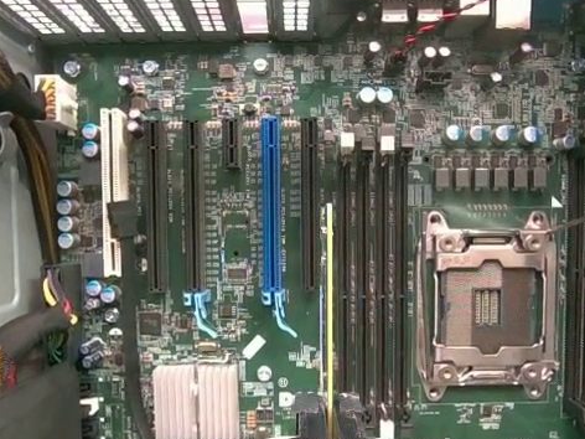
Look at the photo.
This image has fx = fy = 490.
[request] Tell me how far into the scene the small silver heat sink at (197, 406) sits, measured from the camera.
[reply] That's 256 mm.
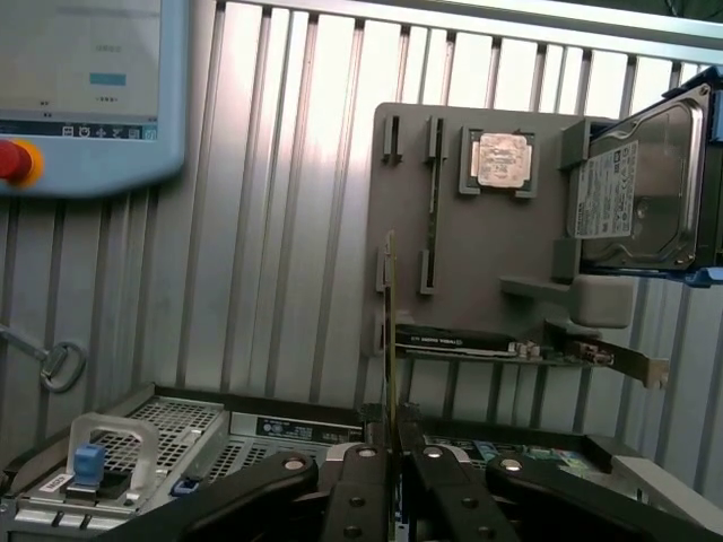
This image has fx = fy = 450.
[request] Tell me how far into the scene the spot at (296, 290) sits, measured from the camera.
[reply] That's 383 mm.
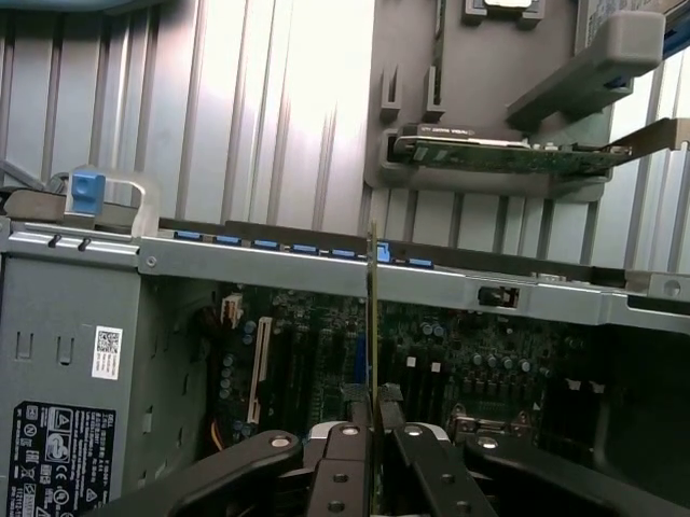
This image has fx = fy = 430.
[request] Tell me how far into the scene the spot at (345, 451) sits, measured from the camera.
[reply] That's 96 mm.
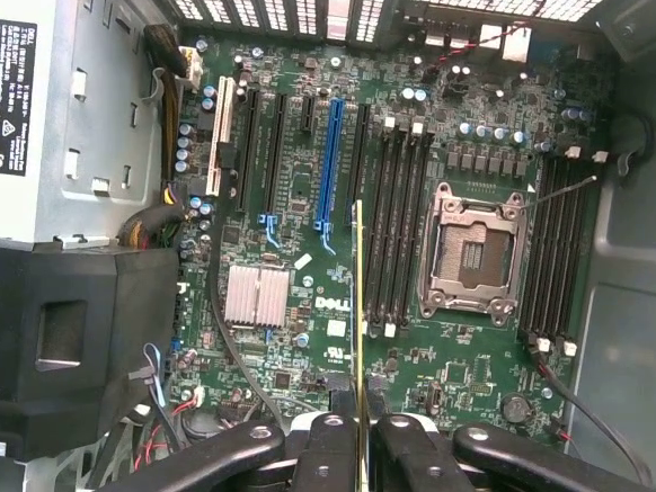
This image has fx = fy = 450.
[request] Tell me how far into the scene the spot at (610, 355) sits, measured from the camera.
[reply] That's 308 mm.
